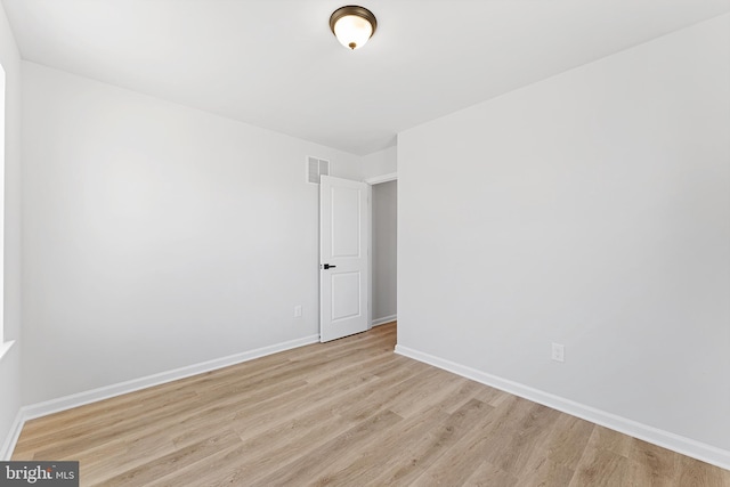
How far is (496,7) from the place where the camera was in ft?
5.42

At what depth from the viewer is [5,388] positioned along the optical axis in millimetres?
1696

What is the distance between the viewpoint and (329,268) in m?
3.81

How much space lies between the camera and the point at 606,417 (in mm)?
2033

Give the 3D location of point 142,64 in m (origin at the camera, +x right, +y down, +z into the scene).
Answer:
(-1.60, -1.28, 2.17)

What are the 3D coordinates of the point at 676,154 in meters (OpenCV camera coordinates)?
(1.87, -0.53, 1.81)

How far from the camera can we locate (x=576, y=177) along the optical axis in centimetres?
219

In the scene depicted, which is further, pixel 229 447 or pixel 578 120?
pixel 578 120

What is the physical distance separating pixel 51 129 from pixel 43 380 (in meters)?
1.82

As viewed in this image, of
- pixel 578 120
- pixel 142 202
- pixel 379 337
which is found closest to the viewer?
pixel 578 120

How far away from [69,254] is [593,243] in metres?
3.82

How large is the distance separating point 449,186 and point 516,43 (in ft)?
4.14

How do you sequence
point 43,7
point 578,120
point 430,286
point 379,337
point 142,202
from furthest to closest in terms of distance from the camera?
point 379,337, point 430,286, point 142,202, point 578,120, point 43,7

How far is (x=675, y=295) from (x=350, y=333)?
125 inches

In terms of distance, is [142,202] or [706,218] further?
[142,202]

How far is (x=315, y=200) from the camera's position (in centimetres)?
380

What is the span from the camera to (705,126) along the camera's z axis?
1.73 m

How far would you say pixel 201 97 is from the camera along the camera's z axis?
2.65 m

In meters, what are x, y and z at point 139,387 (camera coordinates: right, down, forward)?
(-1.91, 1.22, 2.55)

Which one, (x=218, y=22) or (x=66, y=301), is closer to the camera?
(x=218, y=22)

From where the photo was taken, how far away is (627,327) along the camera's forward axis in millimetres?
1977

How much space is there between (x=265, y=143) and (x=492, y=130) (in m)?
2.34

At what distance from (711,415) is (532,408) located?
0.93 meters
